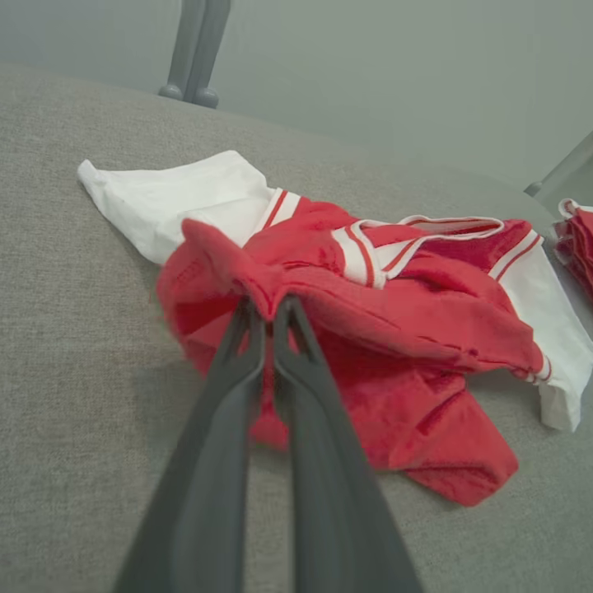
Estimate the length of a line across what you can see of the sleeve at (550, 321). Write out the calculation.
Real size ≈ 12.8 cm
Opposite edges: (528, 251), (580, 416)
Size in the image = √((580 - 528)² + (416 - 251)²) = 173 px
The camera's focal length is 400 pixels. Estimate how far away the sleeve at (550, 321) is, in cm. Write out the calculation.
Distance = focal length · real size / size in the image = 400 · 12.8 / 173 = 29.6 cm
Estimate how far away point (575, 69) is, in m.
0.817
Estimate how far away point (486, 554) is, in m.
0.205
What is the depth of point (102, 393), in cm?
17.8
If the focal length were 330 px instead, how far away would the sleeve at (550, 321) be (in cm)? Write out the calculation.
Distance = focal length · real size / size in the image = 330 · 12.8 / 173 = 24.4 cm
